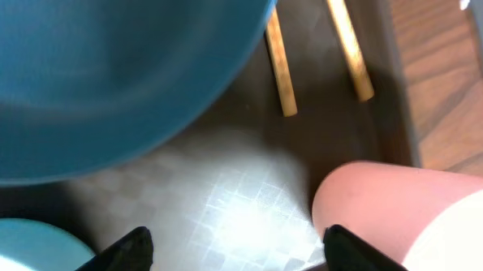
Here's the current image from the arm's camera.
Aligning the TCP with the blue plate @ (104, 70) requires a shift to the left.
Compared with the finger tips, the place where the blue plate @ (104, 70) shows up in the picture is higher.
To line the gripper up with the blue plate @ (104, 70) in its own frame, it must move 49 mm up.
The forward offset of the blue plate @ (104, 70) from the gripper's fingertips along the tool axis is 63 mm.
